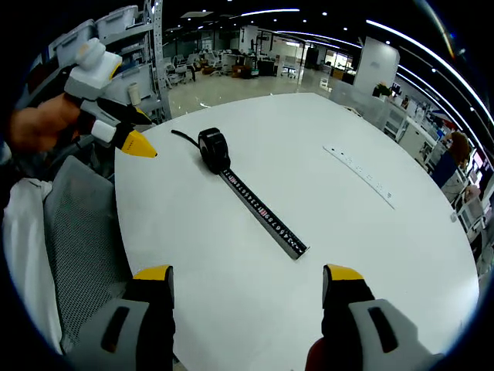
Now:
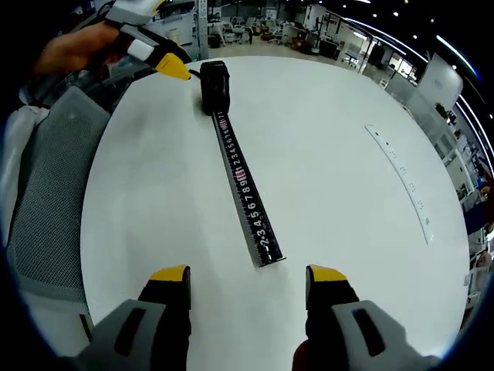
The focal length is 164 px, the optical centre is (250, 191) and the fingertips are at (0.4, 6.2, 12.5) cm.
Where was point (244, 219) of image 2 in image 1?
[277, 236]
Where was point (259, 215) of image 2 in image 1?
[285, 231]
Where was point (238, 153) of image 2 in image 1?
[255, 198]
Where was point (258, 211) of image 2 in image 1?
[283, 229]
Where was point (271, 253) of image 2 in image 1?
[300, 248]
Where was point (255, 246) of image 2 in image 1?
[290, 248]
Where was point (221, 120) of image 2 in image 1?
[229, 176]
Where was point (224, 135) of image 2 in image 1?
[237, 188]
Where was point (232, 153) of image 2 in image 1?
[250, 199]
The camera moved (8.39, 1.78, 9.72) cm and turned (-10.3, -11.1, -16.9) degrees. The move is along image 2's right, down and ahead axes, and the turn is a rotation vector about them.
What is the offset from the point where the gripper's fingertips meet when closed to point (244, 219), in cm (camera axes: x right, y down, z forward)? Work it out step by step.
Same point in image 1: (277, 236)
Lens distortion: small
Corrected for the turn = (277, 236) rotated by (10.3, 11.1, 16.9) degrees = (299, 218)
Shift in x = 299 − 244 = 55 px
Pixels from centre = 299 − 250 = 49 px
Depth = (focal length × move right − pixels from centre × move ahead) / shift = (164 × 8.39 − 49 × 9.72) / 55 = (1375.96 − 476.28) / 55 = 899.68 / 55 = 16.4 cm
Right of the camera = (x − centre x) × depth / focal length = (244 − 250) × 16.4 / 164 = -0.6 cm
Down from the camera = (y − centre y) × depth / focal length = (219 − 191) × 16.4 / 164 = 2.8 cm
From the fingertips = (right, down, depth) − fingertips = (-0.6, 2.8, 16.4) − (0.4, 6.2, 12.5) = (-1.0, -3.4, 3.9) cm
Between the fingers? no
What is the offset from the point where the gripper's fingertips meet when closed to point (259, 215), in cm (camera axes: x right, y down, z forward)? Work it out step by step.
Same point in image 1: (285, 231)
Lens distortion: small
Corrected for the turn = (285, 231) rotated by (10.3, 11.1, 16.9) degrees = (308, 216)
Shift in x = 308 − 259 = 49 px
Pixels from centre = 308 − 250 = 58 px
Depth = (focal length × move right − pixels from centre × move ahead) / shift = (164 × 8.39 − 58 × 9.72) / 49 = (1375.96 − 563.76) / 49 = 812.2 / 49 = 16.6 cm
Right of the camera = (x − centre x) × depth / focal length = (259 − 250) × 16.6 / 164 = 0.9 cm
Down from the camera = (y − centre y) × depth / focal length = (215 − 191) × 16.6 / 164 = 2.4 cm
From the fingertips = (right, down, depth) − fingertips = (0.9, 2.4, 16.6) − (0.4, 6.2, 12.5) = (0.5, -3.8, 4.1) cm
Between the fingers? no
